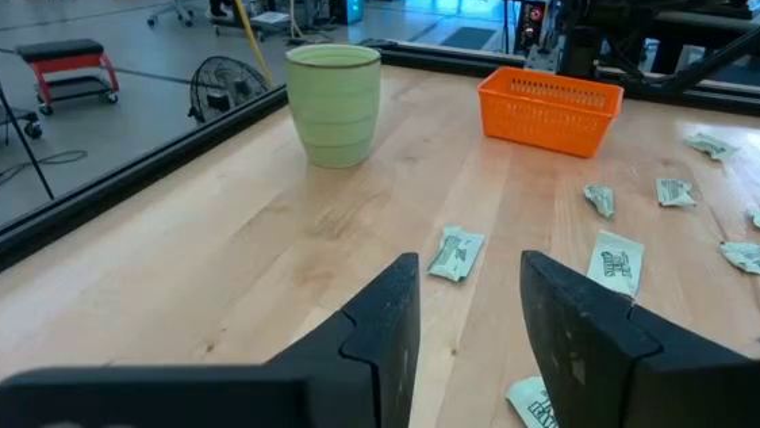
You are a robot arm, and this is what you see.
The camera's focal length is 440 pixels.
Measuring sideways from the orange bin at (x=551, y=111), which edge of the frame, right or left, could a ruler reach in the shortest distance?
Answer:
Right
If someone wants to set a spoon beside the green cup on the same side as the gripper, which side, right or left, in the camera's view should they use?
Answer:
Right
Which way should the camera turn, left or right, for the orange bin at (x=551, y=111) to still be visible after whatever is at the centre of the current view has left the frame?
Answer:
Right
